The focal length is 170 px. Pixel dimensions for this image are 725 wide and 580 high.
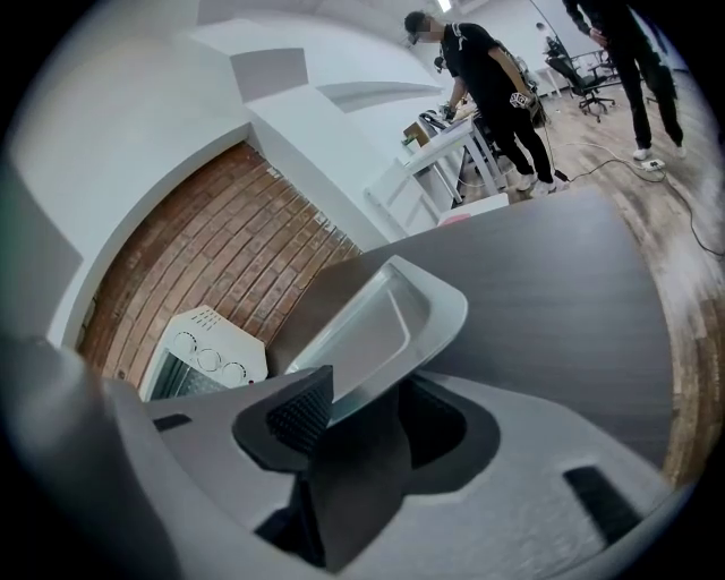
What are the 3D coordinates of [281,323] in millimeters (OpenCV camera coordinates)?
(-337, 155, 640)

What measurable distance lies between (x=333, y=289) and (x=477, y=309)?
1.215ft

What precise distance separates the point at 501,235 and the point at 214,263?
79.6cm

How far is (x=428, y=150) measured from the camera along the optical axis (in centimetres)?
96.6

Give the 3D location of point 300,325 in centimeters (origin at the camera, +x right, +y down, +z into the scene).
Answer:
(-18.7, 11.8, 47.1)

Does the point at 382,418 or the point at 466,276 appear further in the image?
the point at 466,276

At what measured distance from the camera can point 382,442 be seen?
0.124m

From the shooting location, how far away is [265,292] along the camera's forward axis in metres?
0.614

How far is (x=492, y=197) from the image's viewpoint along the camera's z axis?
70.7 cm

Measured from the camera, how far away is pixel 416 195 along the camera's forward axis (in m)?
0.851

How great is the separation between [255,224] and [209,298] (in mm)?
335

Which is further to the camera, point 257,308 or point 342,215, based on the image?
point 342,215

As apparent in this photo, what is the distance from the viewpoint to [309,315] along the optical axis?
0.465 metres

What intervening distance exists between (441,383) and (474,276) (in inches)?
5.65

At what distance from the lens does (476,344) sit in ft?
0.425

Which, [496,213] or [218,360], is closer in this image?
[496,213]

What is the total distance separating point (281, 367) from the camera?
14.89 inches
